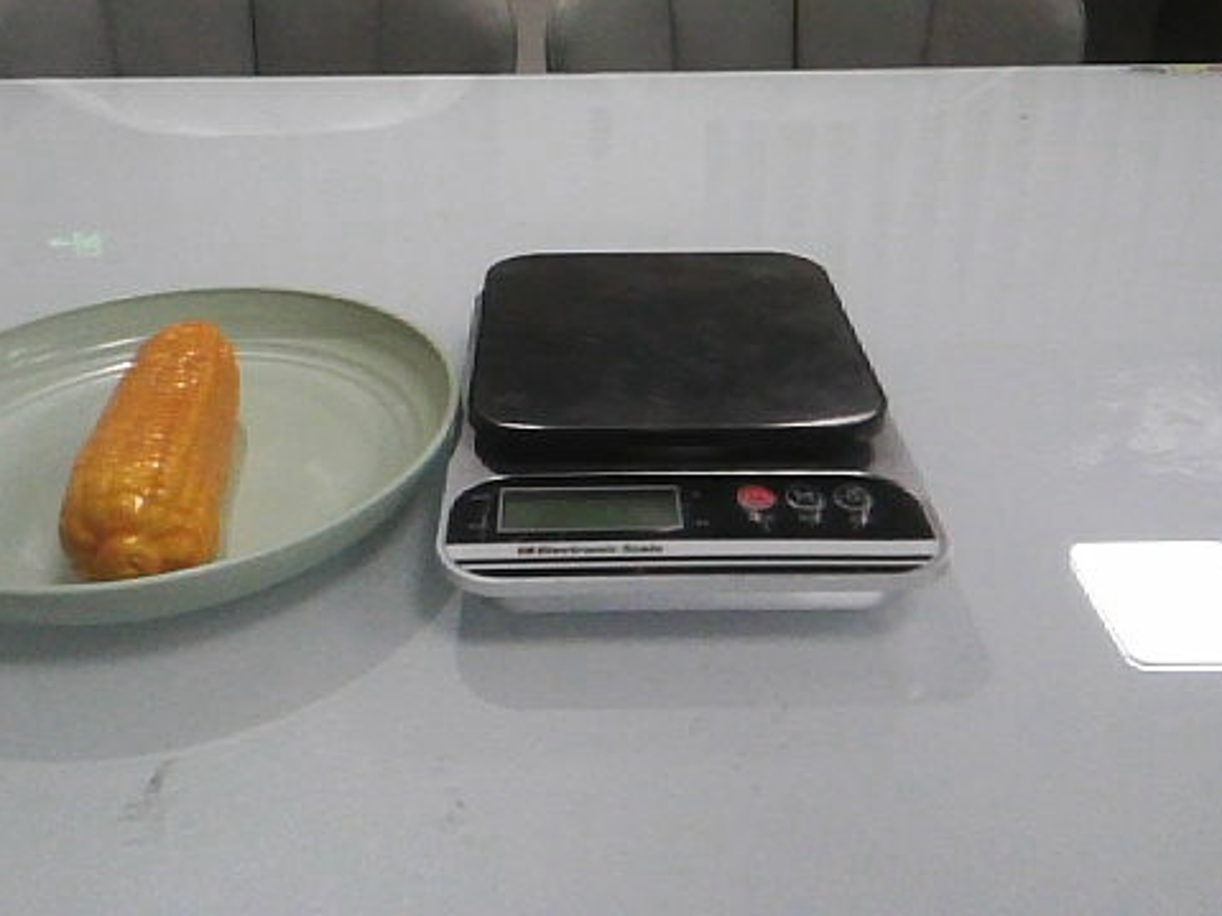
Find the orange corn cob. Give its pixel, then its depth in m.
(151, 478), 0.351 m
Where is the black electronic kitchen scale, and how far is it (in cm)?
(669, 429), 39.4 cm
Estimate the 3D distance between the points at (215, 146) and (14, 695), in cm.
52.0
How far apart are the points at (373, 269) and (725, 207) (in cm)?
20.2
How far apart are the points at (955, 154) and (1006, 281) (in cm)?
20.1
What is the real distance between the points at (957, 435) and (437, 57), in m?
0.779
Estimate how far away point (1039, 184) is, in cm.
72.9
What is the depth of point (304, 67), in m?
1.200
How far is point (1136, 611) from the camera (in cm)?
37.2
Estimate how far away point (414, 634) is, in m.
0.366
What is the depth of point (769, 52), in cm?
121.8
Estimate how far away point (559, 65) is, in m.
1.124
